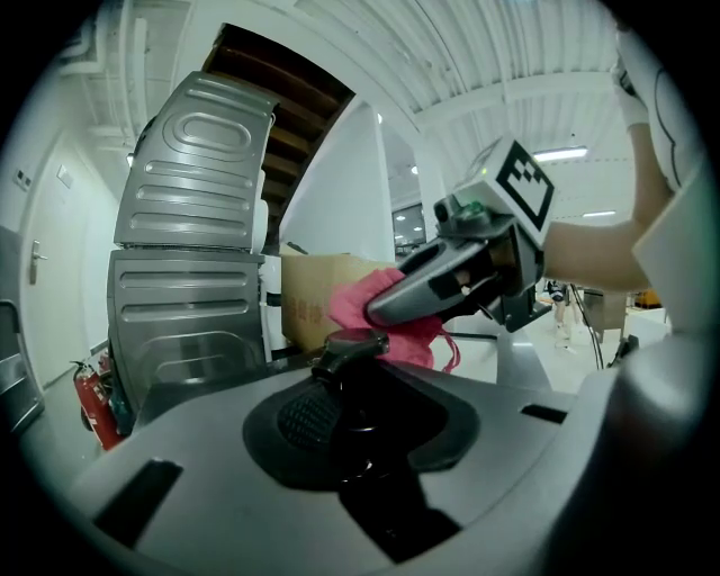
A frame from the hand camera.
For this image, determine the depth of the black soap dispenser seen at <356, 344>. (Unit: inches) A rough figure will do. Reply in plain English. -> The black soap dispenser seen at <356, 344> lies at roughly 4 in from the camera.
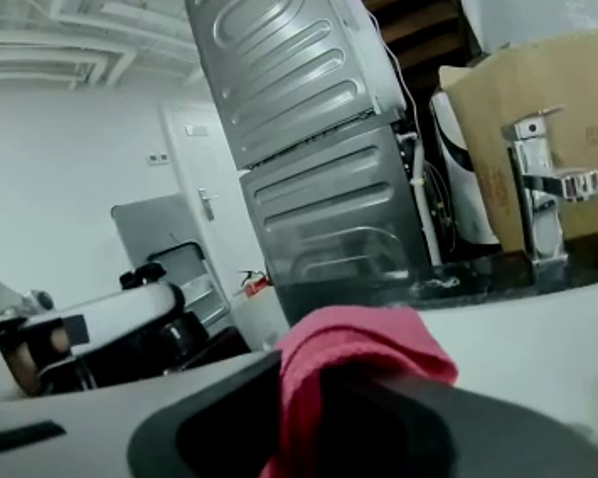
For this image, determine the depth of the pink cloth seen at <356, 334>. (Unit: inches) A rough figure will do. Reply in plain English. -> The pink cloth seen at <356, 334> lies at roughly 4 in from the camera.
